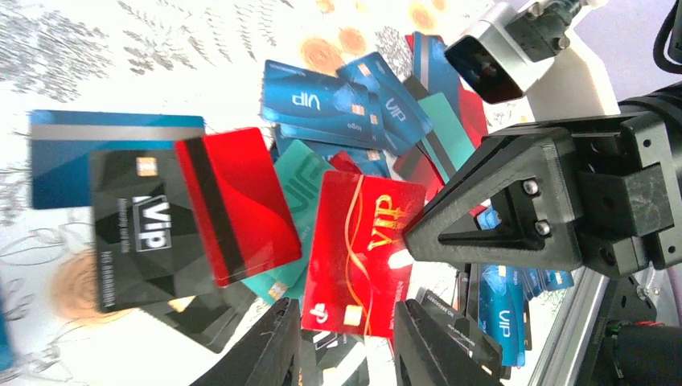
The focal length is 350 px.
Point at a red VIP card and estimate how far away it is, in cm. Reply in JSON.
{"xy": [361, 259], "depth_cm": 17.4}
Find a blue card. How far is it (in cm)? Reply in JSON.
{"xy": [367, 158], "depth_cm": 26.6}
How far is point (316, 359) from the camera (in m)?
0.211
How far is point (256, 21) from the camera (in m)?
0.259
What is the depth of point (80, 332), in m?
0.163
